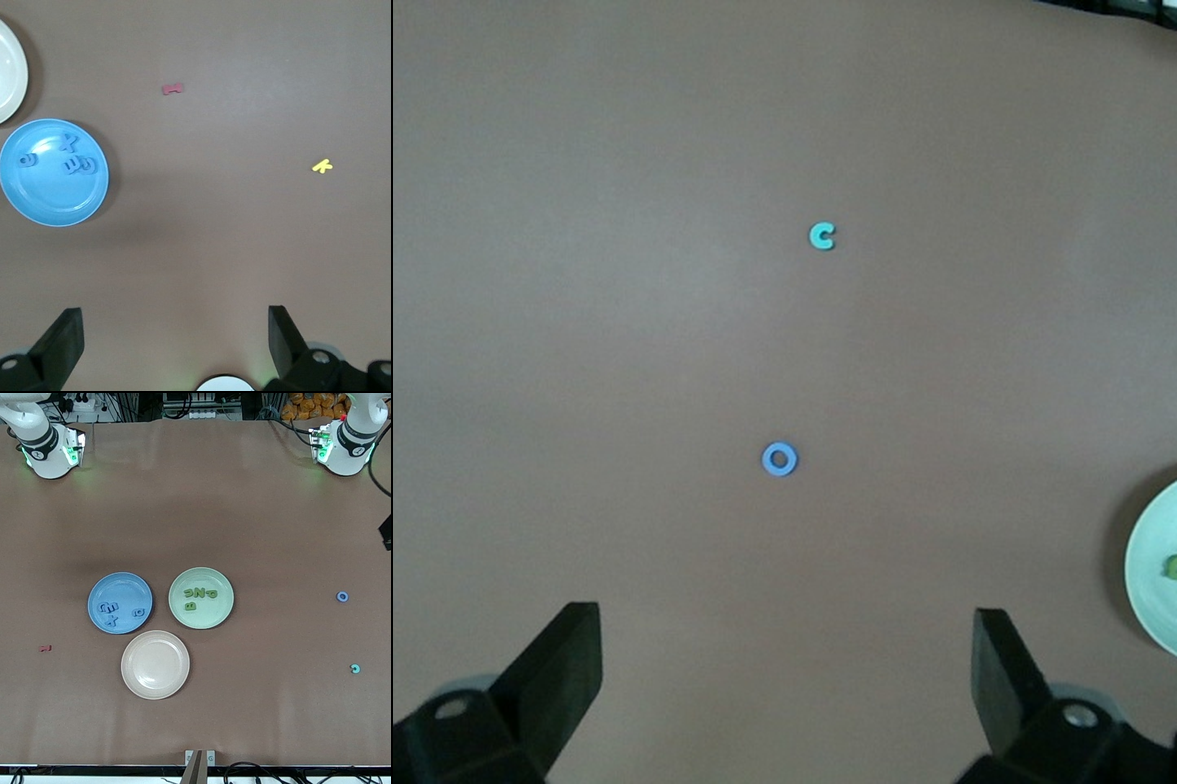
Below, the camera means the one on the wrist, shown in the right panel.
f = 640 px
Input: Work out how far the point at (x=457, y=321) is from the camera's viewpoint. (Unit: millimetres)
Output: around 664 millimetres
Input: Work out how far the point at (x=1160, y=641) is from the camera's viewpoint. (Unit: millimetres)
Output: around 567 millimetres
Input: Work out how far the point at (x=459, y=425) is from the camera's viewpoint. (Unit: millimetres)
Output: around 670 millimetres
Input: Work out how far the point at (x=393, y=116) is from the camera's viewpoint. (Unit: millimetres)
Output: around 661 millimetres
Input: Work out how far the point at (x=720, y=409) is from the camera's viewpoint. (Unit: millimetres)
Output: around 636 millimetres
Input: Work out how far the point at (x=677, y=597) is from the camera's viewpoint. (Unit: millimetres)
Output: around 651 millimetres
